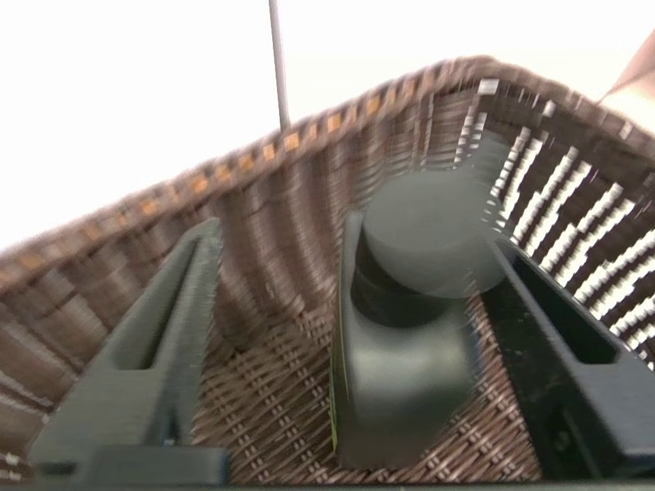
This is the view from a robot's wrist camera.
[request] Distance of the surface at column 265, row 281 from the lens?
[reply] Roughly 211mm.
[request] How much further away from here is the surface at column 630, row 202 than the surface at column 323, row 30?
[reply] The surface at column 630, row 202 sits 25mm further back.
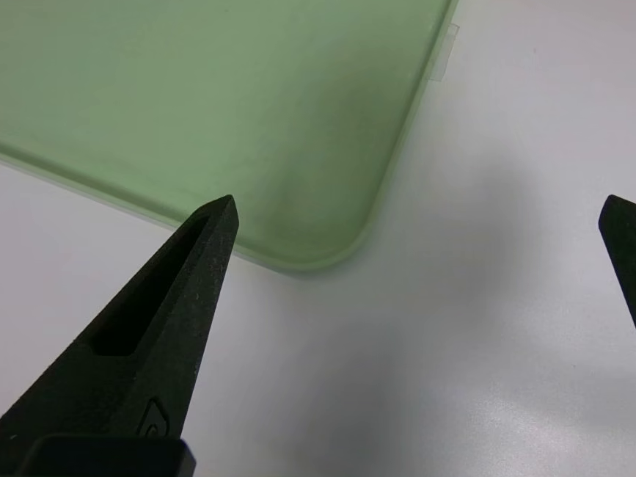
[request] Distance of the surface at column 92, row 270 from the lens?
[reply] Roughly 249mm.
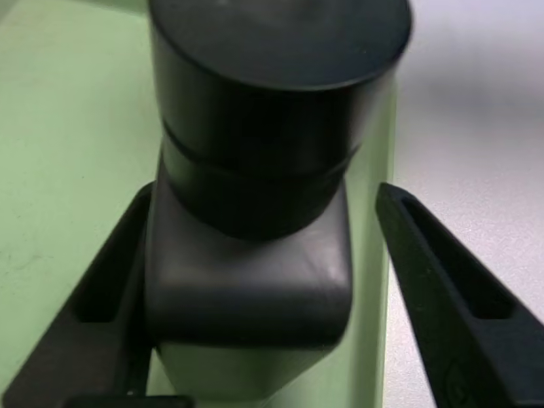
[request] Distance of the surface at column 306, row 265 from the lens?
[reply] Roughly 81mm.
